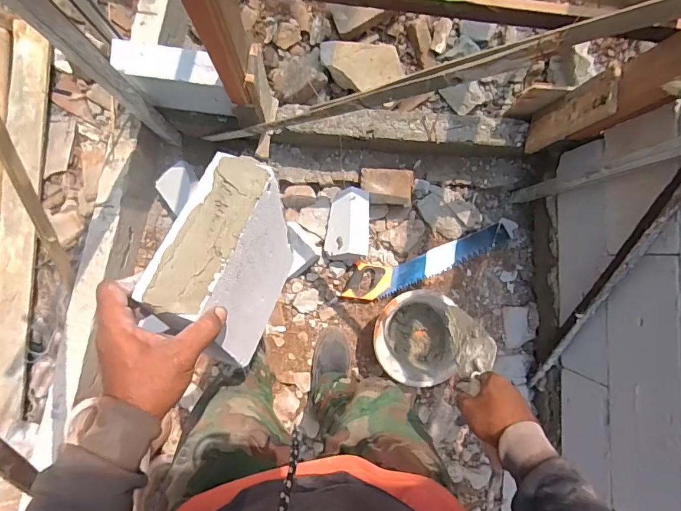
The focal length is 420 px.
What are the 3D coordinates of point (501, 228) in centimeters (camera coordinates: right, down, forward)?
(53.1, -9.0, 137.2)

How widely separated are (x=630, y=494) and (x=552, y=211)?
2.379 feet

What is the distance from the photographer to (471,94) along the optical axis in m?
1.342

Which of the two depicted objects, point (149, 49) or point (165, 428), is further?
point (165, 428)

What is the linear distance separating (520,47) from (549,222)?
34.48 inches

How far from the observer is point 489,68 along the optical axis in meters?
0.522

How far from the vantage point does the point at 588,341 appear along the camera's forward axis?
3.475 ft

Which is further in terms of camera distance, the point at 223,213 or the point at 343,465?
the point at 343,465

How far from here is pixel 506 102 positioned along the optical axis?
4.456 ft

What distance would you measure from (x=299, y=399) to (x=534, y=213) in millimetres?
935

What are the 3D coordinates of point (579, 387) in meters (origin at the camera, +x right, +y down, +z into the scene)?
(0.636, 0.352, 1.109)

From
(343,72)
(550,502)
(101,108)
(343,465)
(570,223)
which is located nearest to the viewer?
(550,502)

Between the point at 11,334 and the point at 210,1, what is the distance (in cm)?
128.4

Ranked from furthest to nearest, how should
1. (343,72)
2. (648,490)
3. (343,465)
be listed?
(343,72)
(648,490)
(343,465)

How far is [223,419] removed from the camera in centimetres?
67.9

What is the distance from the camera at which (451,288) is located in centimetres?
132.4

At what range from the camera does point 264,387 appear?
90.8cm

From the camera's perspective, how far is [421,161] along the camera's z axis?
52.24 inches

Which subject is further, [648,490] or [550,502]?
[648,490]

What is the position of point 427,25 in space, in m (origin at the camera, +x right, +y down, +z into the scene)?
(0.270, -0.713, 1.294)

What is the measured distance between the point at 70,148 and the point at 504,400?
1.597m

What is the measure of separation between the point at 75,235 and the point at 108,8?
82.8 cm

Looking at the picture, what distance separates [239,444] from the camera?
24.64 inches
